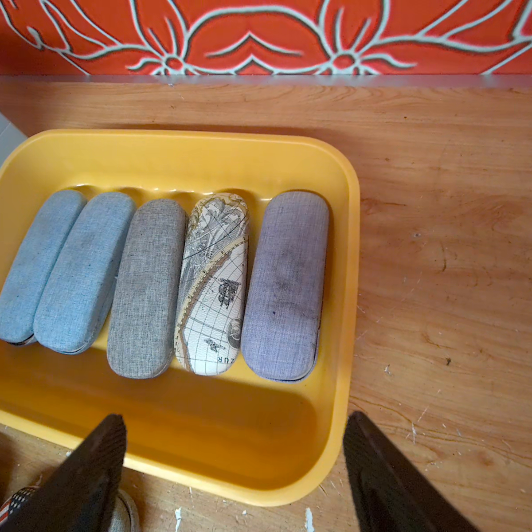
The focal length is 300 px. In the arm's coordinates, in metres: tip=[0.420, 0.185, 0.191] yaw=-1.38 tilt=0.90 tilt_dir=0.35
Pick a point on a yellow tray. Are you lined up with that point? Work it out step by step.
Yellow tray: at (237, 435)
Going straight down, the gripper lands at: (279, 415)
Offset right in the image ≈ -0.034 m
Offset up in the image ≈ -0.014 m
Image right, in the arm's axes = (cos(yaw), sin(yaw)) = (cos(-1.38), sin(-1.38)) = (0.190, -0.982)
Image up, in the arm's axes = (-sin(yaw), cos(yaw)) = (0.982, 0.190)
Move = offset right * image right + offset up * image up = -0.034 * (0.190, -0.982) + (-0.014) * (0.982, 0.190) = (-0.020, 0.031) m
Goal = tip + move = (0.420, 0.185) + (-0.020, 0.031) = (0.400, 0.216) m
Distance to move = sqrt((-0.020)^2 + 0.031^2) = 0.037 m
Lined up (within 0.02 m)? 0.037 >= 0.02, so no
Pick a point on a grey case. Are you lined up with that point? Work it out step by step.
Grey case: at (287, 278)
Going straight down, the gripper lands at: (279, 415)
Offset right in the image ≈ 0.015 m
Offset up in the image ≈ 0.097 m
Image right, in the arm's axes = (cos(yaw), sin(yaw)) = (cos(-1.38), sin(-1.38)) = (0.190, -0.982)
Image up, in the arm's axes = (-sin(yaw), cos(yaw)) = (0.982, 0.190)
Move = offset right * image right + offset up * image up = 0.015 * (0.190, -0.982) + 0.097 * (0.982, 0.190) = (0.098, 0.004) m
Goal = tip + move = (0.420, 0.185) + (0.098, 0.004) = (0.518, 0.189) m
Distance to move = sqrt(0.098^2 + 0.004^2) = 0.098 m
Lined up (within 0.02 m)? 0.098 >= 0.02, so no
